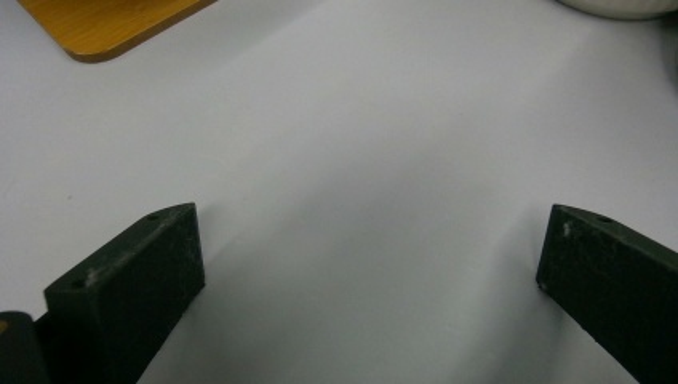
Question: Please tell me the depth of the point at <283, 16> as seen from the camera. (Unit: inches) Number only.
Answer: 5.7

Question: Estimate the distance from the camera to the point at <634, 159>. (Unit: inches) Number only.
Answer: 4.4

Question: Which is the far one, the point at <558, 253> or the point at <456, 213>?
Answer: point at <456, 213>

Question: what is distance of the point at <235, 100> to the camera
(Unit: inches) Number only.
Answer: 4.9

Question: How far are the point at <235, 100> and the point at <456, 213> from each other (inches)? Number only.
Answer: 3.3

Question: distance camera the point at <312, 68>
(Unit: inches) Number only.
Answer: 5.2

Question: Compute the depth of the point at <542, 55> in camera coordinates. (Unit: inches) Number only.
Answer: 5.3

